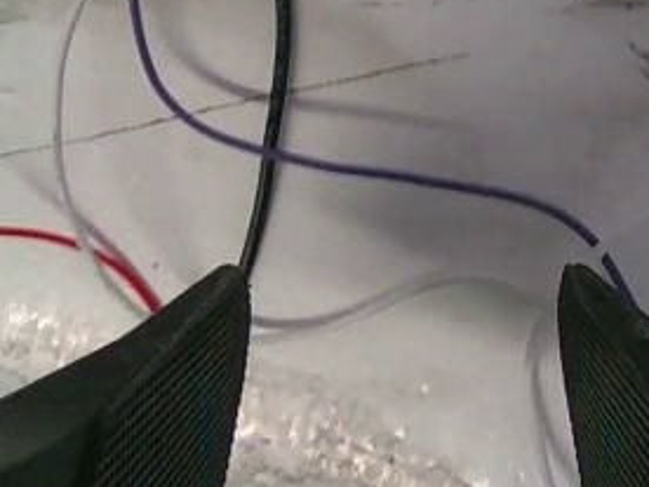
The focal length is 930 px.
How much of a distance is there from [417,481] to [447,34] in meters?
0.085

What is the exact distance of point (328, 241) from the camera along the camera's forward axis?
0.573 feet

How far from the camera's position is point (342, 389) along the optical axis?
0.181 meters

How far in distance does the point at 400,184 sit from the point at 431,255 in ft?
0.046

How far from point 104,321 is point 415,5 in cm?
9.0

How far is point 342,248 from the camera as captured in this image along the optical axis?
17.4 cm

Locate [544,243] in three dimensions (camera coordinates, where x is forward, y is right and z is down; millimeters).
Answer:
(162, 39, 0)

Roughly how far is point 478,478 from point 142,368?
0.093 meters

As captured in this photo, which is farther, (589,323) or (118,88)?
(118,88)

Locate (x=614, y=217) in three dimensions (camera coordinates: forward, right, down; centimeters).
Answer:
(15.6, 5.1, -0.4)

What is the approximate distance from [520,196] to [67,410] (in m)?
0.094

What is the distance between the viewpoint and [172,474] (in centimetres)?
10.8

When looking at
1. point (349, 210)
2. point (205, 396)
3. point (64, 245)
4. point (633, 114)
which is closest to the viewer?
point (205, 396)

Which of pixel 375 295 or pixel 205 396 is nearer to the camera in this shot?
pixel 205 396

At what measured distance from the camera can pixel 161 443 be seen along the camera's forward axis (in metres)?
0.103

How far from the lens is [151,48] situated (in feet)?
0.584

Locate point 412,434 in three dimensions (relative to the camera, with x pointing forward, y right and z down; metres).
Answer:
(0.178, 0.017, 0.036)

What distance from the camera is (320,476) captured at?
18.6cm

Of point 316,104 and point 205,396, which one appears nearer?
point 205,396

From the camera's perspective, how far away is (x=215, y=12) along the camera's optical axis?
0.172m

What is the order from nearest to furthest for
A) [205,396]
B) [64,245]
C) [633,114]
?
[205,396] → [633,114] → [64,245]

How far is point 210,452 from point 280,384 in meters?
0.058

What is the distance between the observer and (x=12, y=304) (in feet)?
0.659
